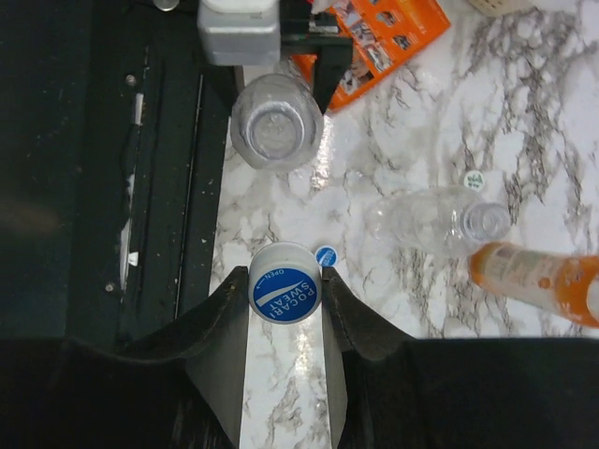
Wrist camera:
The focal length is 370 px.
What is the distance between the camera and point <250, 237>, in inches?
About 17.5in
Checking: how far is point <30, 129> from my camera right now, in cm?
About 40.9cm
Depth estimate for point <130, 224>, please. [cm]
About 42.8cm
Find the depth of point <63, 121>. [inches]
About 16.2in
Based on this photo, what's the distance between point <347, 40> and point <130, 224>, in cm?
About 32.0cm
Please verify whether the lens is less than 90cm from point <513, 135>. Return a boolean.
True
